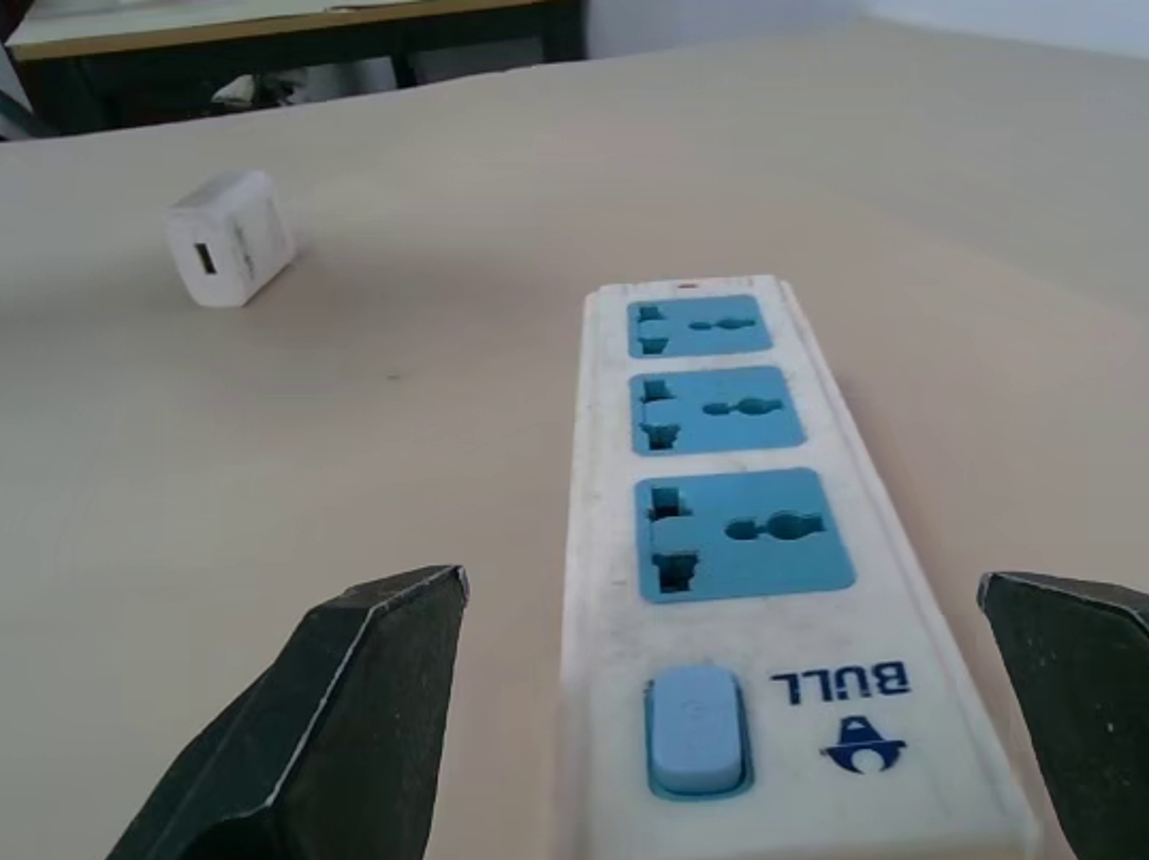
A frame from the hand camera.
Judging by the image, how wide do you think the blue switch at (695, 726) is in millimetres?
I'd estimate 12 millimeters.
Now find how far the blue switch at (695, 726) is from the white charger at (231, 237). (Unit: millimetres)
Somewhere around 286 millimeters.
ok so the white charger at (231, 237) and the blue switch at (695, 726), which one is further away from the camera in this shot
The white charger.
